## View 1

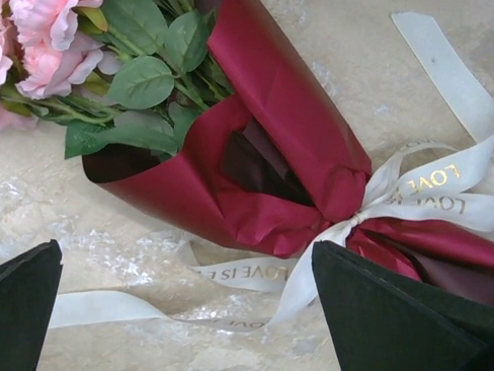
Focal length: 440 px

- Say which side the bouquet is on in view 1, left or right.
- left
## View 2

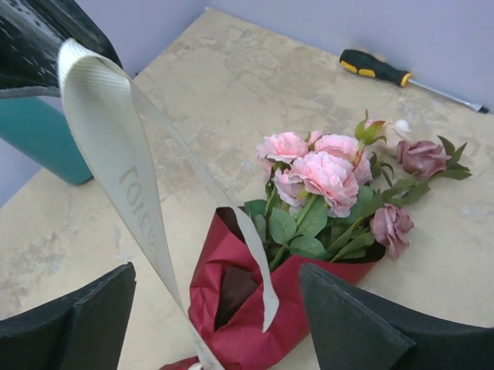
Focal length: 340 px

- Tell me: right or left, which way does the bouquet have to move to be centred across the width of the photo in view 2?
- left
